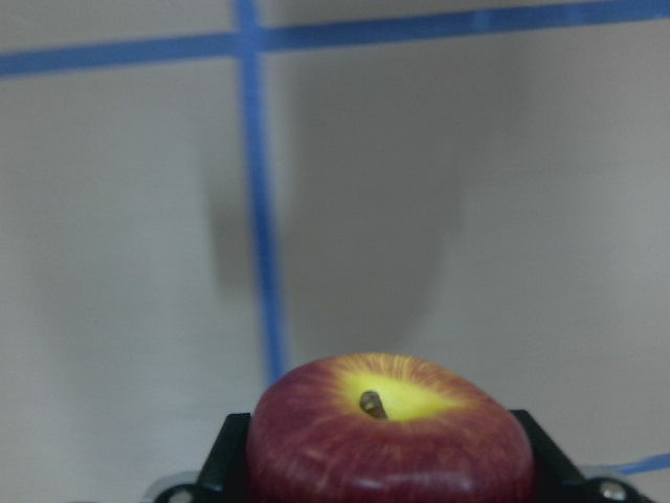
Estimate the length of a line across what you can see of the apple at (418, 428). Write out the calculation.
Physical span: about 7.3 cm
Opposite edges: (249, 428), (521, 428)
Span in the image = 521 - 249 = 272 px
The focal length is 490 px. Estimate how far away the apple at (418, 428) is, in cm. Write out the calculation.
Depth = focal length * physical span / span in the image = 490 * 7.3 / 272 = 13.2 cm
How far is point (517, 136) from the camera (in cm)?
23.3
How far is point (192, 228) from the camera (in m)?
0.227
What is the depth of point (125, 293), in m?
0.231
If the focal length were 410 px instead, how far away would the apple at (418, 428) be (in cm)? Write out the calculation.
Depth = focal length * physical span / span in the image = 410 * 7.3 / 272 = 11.0 cm
